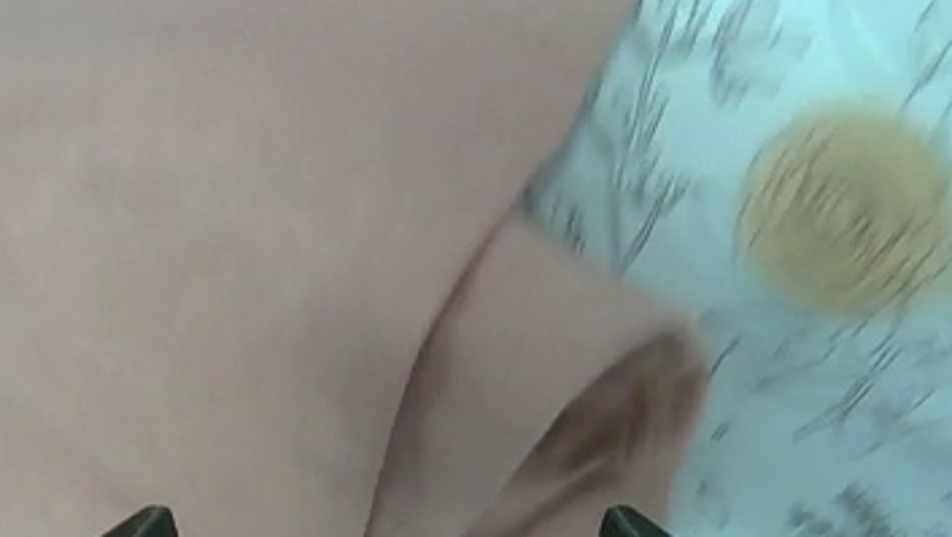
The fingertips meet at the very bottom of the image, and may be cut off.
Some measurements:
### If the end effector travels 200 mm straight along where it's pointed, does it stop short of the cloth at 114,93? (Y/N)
N

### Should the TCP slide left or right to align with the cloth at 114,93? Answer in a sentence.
With respect to the fingers, the cloth at 114,93 is located on the left.

